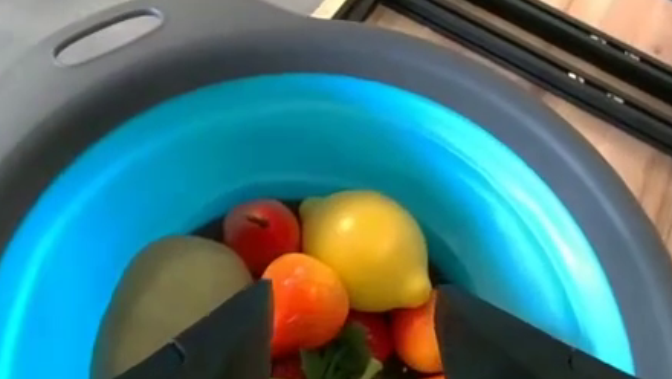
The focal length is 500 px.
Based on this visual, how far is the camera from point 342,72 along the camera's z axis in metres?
0.170

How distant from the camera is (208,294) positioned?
14.9 cm

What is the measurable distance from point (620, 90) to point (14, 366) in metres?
0.475

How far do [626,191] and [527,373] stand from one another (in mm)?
101

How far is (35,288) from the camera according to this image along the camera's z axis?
0.450 ft

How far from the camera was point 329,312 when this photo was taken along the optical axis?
0.507 feet

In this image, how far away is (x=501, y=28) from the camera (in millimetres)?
456

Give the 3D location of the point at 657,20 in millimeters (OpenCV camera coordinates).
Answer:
(313, -164, 510)

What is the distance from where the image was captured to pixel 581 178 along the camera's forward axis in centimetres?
15.2

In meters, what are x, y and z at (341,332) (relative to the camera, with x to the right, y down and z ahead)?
(0.002, 0.048, 0.165)

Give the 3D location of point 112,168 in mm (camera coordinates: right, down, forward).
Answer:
(-71, -7, 155)

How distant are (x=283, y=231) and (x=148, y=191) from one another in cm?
4.8

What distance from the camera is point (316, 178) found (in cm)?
19.0

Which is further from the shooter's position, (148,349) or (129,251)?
(129,251)

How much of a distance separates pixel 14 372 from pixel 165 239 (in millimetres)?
56

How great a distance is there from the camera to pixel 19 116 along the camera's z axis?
133 mm

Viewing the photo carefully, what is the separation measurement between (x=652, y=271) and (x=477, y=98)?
7.1 cm

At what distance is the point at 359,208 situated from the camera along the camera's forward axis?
0.175 meters

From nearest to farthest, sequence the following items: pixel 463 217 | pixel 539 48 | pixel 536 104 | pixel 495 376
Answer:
pixel 495 376 → pixel 536 104 → pixel 463 217 → pixel 539 48

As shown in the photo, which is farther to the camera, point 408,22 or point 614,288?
point 408,22

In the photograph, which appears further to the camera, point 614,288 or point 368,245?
point 368,245

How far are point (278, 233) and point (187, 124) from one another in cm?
4.8

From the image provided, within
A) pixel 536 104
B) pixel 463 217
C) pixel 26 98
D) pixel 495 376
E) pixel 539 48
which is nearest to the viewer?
pixel 495 376
